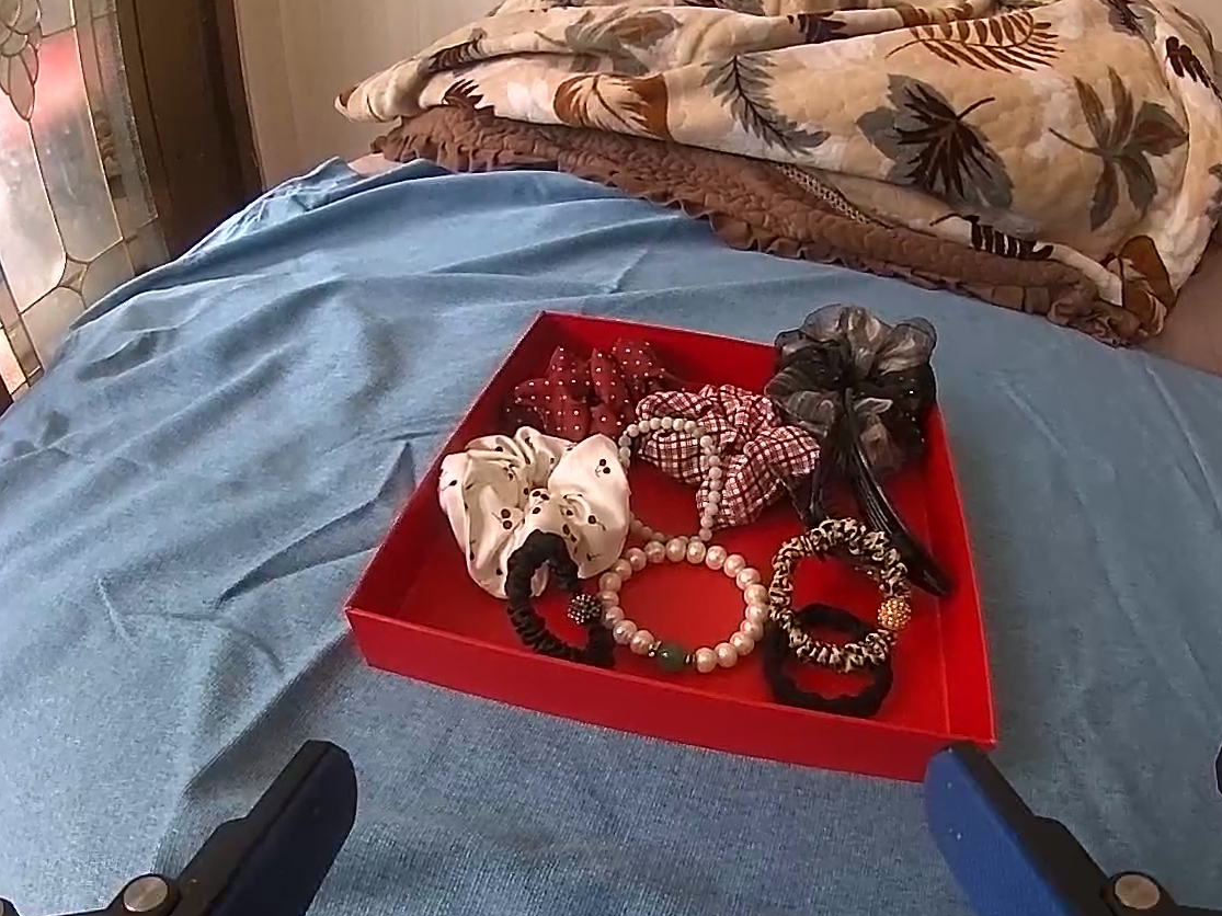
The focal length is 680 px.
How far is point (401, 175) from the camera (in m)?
0.60
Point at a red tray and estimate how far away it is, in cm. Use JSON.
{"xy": [413, 634], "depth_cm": 22.5}
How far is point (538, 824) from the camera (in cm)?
21.0
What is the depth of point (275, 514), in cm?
30.2
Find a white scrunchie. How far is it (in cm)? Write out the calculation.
Location: (511, 485)
Edge pixels: (452, 526), (627, 486)
Size in pixels = √((627 − 452)² + (526 − 486)²) = 180 px
Real size ≈ 7.3 cm
Distance from the camera = focal length × real size / size in pixels = 680 × 7.3 / 180 = 27.6 cm
